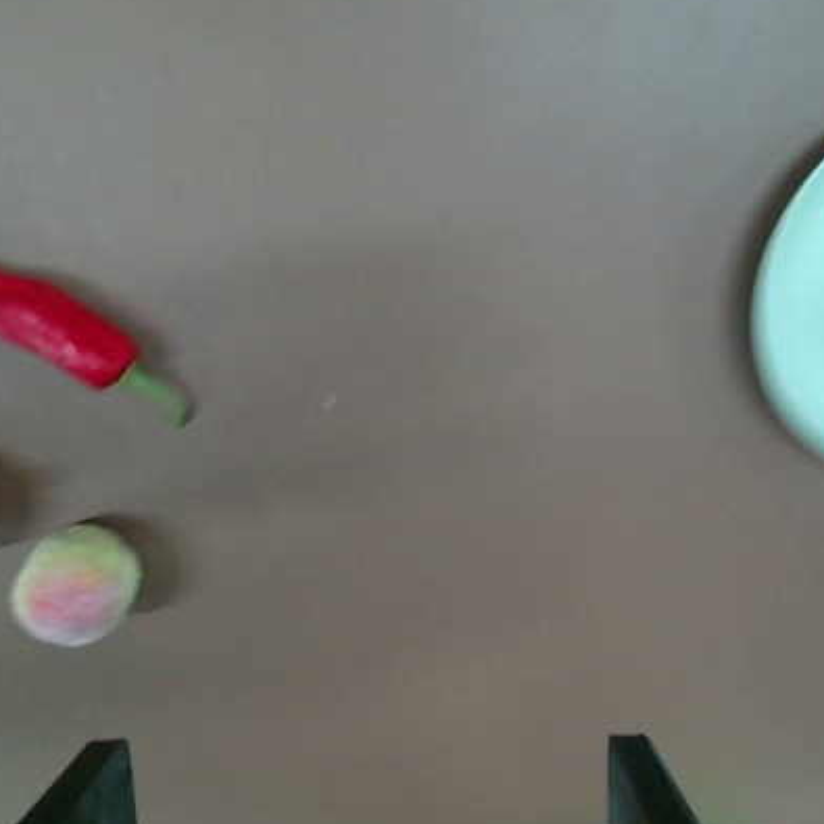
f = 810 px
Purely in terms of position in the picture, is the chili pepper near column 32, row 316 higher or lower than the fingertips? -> higher
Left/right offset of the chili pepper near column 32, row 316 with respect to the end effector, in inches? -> 8.4 in left
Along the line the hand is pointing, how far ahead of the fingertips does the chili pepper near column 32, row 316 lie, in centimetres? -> ~32.0 cm
